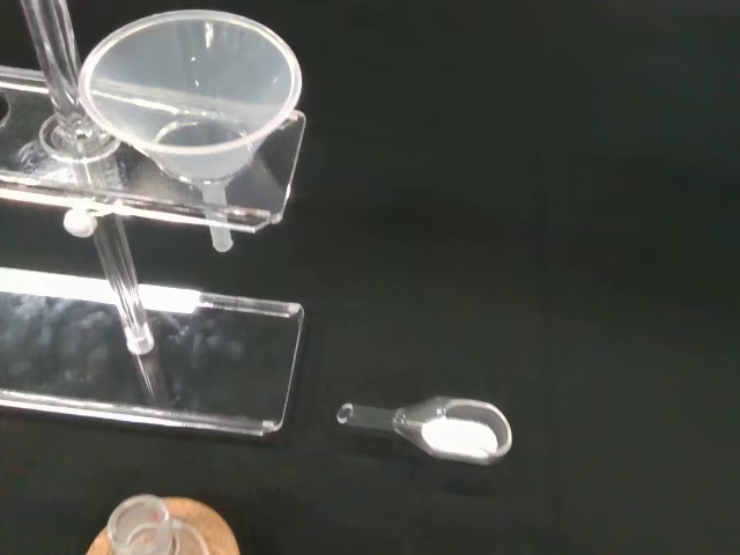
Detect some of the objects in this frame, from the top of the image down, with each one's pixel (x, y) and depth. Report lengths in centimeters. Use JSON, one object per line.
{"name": "clear glass tube", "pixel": [49, 21], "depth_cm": 28.1}
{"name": "clear plastic funnel", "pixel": [197, 93], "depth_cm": 32.8}
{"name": "clear acrylic rack", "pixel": [118, 348], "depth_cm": 45.9}
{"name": "clear glass scoop", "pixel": [466, 430], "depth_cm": 43.4}
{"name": "white powder", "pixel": [444, 435], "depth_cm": 43.2}
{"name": "clear glass flask", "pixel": [142, 524], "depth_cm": 31.5}
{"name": "round cork coaster", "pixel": [220, 539], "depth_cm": 36.2}

